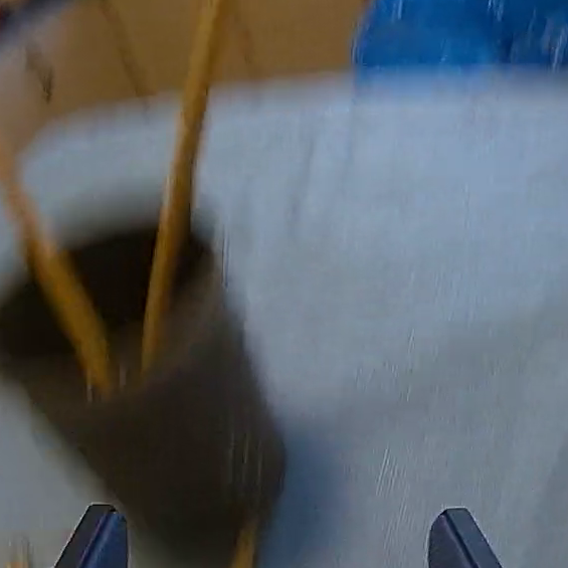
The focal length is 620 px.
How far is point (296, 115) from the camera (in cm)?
44.5
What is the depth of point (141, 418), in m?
0.166
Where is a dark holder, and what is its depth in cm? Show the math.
Location: (188, 452)
Edges: (79, 453), (233, 313)
Apparent size = sqrt((233 - 79)^2 + (453 - 313)^2) = 208 px
Physical size ≈ 6.1 cm
Distance from the camera = focal length * physical size / apparent size = 620 * 6.1 / 208 = 18.2 cm
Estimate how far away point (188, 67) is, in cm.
151.8
